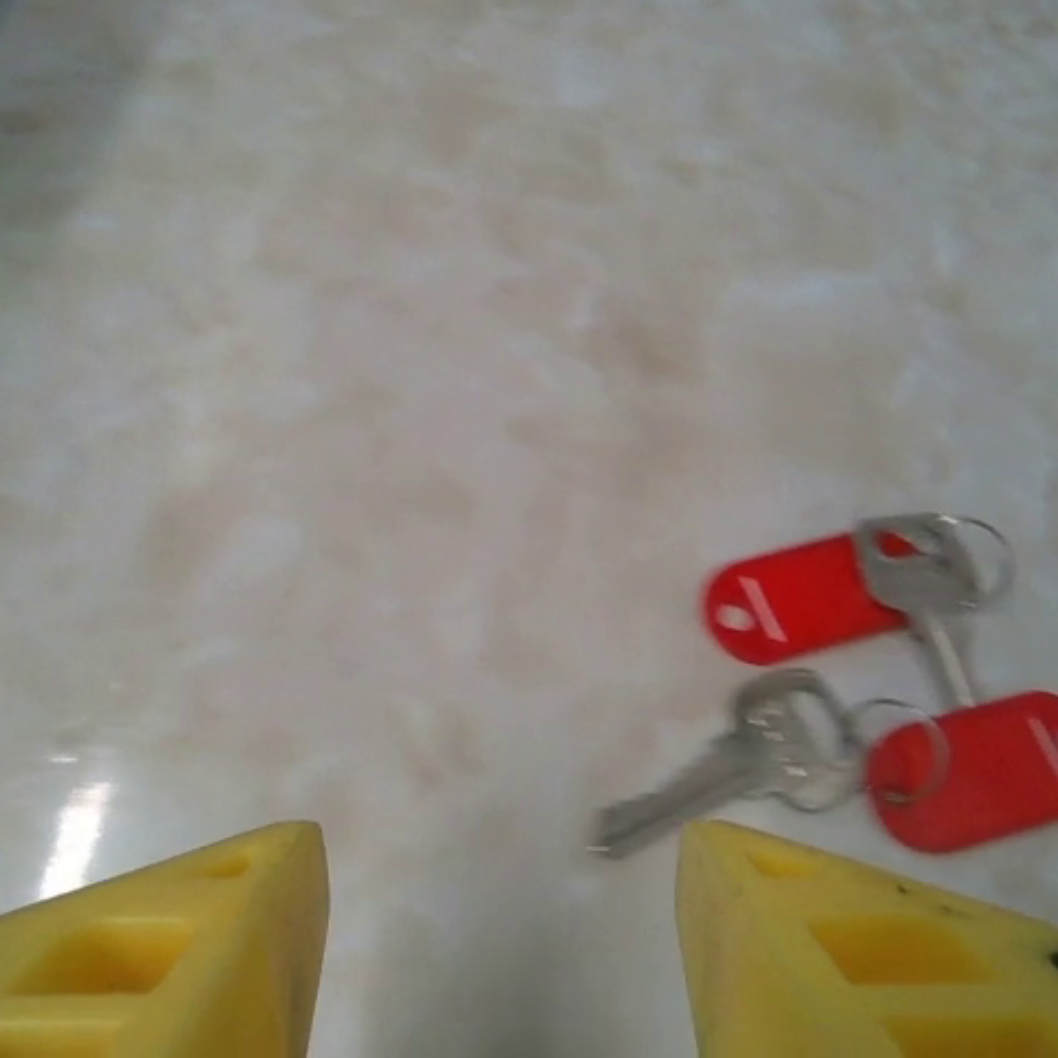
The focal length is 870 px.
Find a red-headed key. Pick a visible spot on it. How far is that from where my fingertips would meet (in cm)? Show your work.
Where the fingertips would meet: pixel (504, 865), depth ≈ 9.3 cm
Red-headed key: pixel (1019, 761), depth ≈ 15.6 cm
Ahead = object depth − fingertip depth = 15.6 − 9.3 = 6.3 cm
Right of the fingertips ≈ 9.4 cm
Down from the fingertips ≈ 0.5 cm
Total distance = √(ahead² + right² + down²) = √(6.3² + 9.4² + 0.5²) = 11.3 cm
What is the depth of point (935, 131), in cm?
25.7
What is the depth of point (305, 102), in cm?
24.7
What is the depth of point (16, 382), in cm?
19.0
